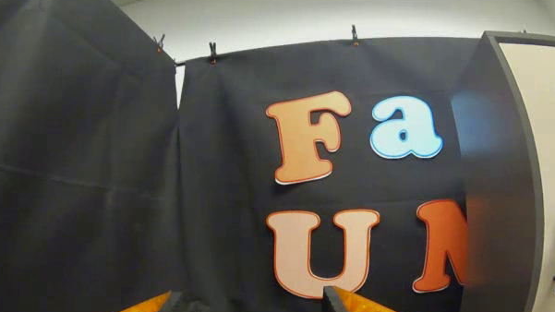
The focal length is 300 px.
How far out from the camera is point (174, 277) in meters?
0.806

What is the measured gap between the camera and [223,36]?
1775 mm

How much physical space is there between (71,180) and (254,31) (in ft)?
5.153

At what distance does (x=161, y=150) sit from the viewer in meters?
0.924

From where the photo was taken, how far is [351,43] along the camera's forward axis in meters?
1.073

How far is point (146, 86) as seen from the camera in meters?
0.894

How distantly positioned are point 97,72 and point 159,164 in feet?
1.297

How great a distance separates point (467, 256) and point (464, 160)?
0.886 feet

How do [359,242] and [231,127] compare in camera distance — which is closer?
[359,242]

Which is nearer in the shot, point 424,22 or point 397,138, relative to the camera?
point 397,138

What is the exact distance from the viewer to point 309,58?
42.50 inches

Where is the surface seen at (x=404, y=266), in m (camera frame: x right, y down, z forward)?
(0.375, 0.356, 0.743)

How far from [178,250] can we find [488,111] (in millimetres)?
948

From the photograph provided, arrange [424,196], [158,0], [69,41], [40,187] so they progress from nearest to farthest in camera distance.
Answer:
[40,187] < [69,41] < [424,196] < [158,0]

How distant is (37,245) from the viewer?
40.5 cm

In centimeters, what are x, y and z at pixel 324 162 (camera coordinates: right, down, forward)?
(14.7, 2.4, 91.0)

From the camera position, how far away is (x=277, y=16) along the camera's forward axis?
1743 millimetres

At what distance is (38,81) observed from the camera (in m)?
0.436

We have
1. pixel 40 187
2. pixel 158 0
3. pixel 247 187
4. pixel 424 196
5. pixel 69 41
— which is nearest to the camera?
pixel 40 187

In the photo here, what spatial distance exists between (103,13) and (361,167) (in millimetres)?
917

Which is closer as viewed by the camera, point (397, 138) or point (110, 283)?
point (110, 283)

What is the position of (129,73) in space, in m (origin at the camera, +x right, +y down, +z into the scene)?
(-0.447, -0.292, 0.791)

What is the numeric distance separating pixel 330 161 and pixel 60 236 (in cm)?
77.2
